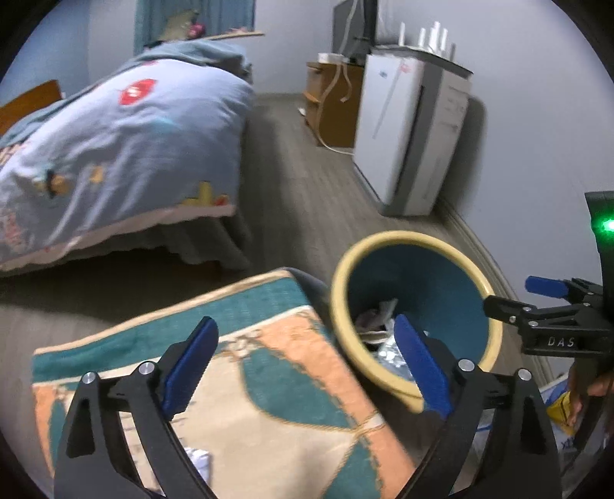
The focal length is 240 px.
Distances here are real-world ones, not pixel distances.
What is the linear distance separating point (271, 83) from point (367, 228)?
2483mm

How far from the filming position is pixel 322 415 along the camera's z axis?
0.205m

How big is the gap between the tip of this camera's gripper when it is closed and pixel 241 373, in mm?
161

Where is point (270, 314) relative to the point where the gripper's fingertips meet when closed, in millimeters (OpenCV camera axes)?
(-46, 41, 153)

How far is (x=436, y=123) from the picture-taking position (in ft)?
1.880

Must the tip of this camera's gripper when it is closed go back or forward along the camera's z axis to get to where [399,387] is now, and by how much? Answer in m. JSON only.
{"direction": "forward", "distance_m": 0.069}

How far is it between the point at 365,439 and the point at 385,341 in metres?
0.246

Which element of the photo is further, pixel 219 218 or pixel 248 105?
pixel 219 218

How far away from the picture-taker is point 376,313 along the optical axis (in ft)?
1.506

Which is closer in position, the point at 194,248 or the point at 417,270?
the point at 417,270

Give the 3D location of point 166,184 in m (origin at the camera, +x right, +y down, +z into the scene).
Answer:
(-0.208, -0.101, 0.294)

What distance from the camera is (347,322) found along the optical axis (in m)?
0.251

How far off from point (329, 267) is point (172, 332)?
0.465m

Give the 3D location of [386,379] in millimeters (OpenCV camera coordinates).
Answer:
(80, 127, 206)

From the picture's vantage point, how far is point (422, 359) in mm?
82

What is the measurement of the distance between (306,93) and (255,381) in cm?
161.3

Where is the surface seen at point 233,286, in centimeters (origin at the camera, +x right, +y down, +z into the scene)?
(-10.0, 4.5, 30.7)

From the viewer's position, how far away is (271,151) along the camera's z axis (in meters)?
1.174

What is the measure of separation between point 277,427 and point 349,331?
132 mm

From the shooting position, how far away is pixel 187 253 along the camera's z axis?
1.459ft

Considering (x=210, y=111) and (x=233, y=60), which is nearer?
(x=210, y=111)

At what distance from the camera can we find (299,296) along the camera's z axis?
304mm

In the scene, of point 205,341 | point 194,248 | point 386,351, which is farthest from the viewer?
point 194,248

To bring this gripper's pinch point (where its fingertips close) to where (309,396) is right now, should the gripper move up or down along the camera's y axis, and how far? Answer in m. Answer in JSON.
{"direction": "down", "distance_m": 0.118}

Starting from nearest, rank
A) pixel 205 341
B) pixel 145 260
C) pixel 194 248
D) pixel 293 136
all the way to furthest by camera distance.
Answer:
pixel 205 341, pixel 194 248, pixel 145 260, pixel 293 136

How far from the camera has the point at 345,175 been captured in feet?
3.368

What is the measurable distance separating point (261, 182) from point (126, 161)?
691 mm
